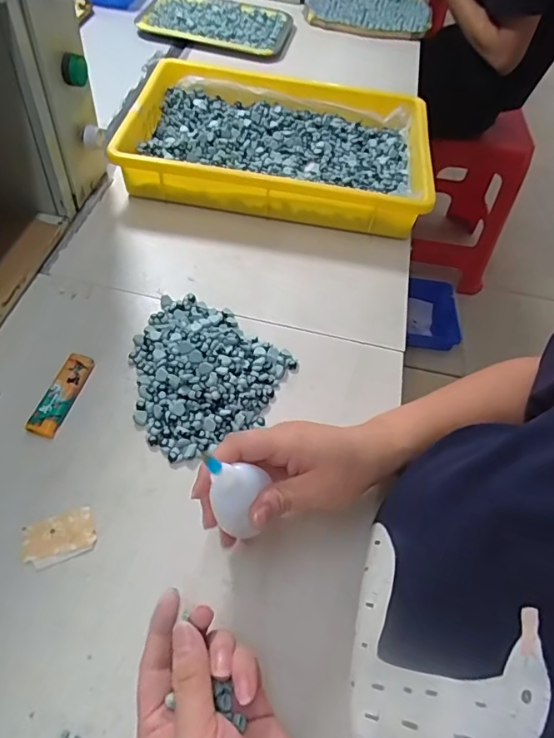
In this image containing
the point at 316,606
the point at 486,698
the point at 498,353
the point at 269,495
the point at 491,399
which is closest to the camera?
the point at 486,698

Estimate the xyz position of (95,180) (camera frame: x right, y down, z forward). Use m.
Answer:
(-0.222, -0.230, 0.585)

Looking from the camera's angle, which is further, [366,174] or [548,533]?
[366,174]

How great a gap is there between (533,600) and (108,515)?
11.17 inches

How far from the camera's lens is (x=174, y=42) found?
81.6 cm

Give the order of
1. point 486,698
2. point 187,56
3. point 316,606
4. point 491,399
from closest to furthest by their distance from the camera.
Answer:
point 486,698 < point 316,606 < point 491,399 < point 187,56

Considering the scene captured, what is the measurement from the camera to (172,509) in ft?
1.247

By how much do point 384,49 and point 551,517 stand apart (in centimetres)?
100.9

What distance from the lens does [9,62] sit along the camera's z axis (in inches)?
16.17

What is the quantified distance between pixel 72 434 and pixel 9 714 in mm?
186

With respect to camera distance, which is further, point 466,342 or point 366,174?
point 466,342

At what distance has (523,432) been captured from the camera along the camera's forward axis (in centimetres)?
30.2

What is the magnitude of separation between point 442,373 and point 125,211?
3.773 ft

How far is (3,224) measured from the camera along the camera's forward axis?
21.08 inches

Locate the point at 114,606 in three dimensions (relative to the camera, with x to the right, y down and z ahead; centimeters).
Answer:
(-11.2, 16.4, 34.2)

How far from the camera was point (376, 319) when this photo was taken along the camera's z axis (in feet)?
1.647

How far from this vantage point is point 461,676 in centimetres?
24.2

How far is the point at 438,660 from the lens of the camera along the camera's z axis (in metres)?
0.251

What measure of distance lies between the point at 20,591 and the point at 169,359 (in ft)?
0.670

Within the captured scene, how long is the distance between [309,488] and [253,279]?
0.265 m

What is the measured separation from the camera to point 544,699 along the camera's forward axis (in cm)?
20.4

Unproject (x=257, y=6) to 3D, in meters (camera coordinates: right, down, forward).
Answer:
(-0.037, -0.698, 0.913)

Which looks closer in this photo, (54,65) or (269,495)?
(269,495)
